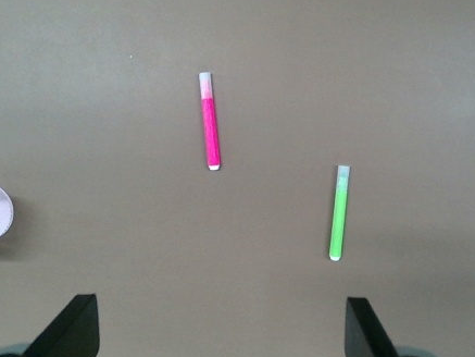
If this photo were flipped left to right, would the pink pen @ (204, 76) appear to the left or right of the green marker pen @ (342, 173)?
right
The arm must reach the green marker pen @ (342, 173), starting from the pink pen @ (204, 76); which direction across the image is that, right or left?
right
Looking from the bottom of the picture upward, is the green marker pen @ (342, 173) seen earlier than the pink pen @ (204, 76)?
yes
